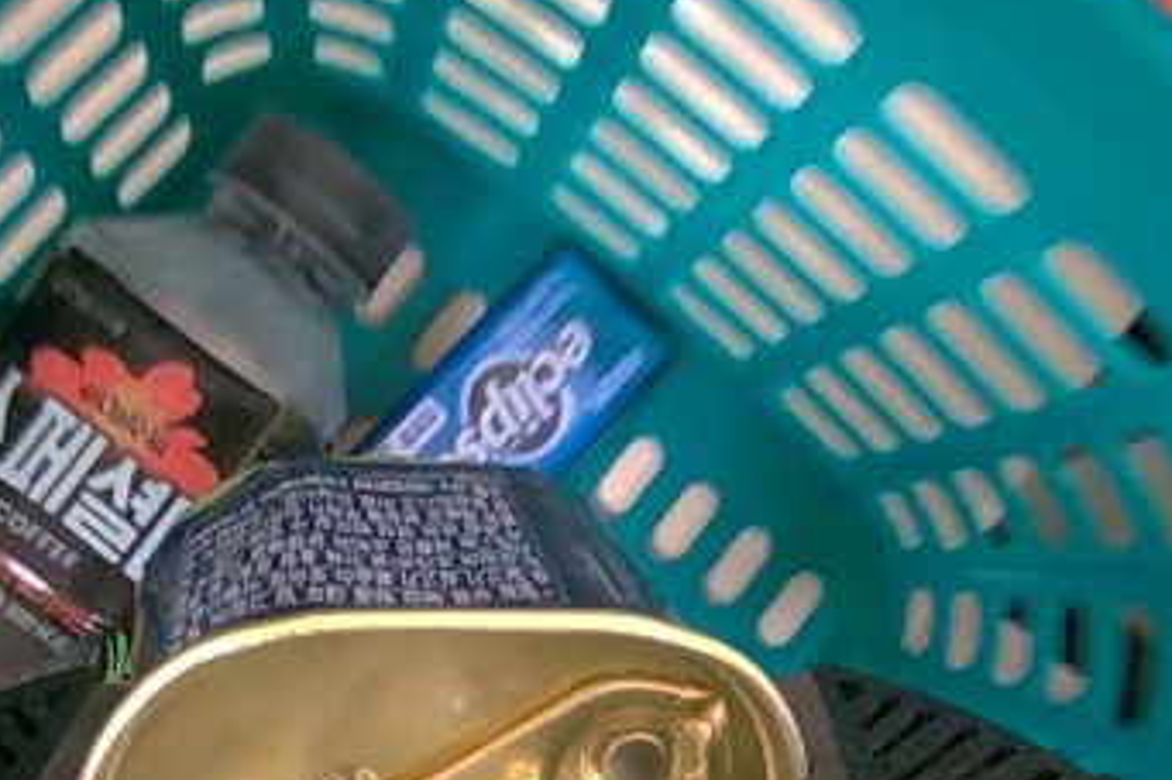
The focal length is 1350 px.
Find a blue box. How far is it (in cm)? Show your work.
Location: (561, 352)
Endpoints: (458, 341), (575, 458)
Span in the image = sqrt((575 - 458)^2 + (458 - 341)^2) = 165 px
Physical span: about 3.6 cm
Depth = focal length * physical span / span in the image = 1350 * 3.6 / 165 = 29.5 cm
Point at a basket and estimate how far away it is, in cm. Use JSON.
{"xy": [1129, 400], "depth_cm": 21.0}
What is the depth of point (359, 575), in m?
0.107
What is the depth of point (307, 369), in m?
0.259
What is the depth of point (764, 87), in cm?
20.8
